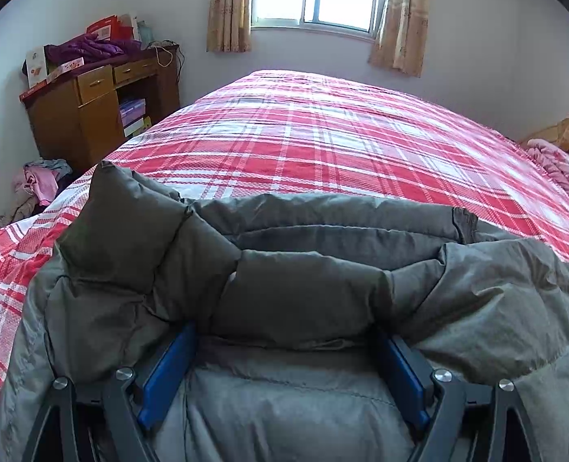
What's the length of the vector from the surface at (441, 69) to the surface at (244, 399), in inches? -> Around 88.8 inches.
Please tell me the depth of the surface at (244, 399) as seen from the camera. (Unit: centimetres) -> Around 7.9 centimetres.
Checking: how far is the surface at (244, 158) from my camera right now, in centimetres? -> Around 24.2 centimetres.
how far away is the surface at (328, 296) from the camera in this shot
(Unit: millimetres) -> Around 101 millimetres.
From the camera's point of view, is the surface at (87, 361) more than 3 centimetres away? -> Yes.
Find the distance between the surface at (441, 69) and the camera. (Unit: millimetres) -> Around 1359 millimetres.
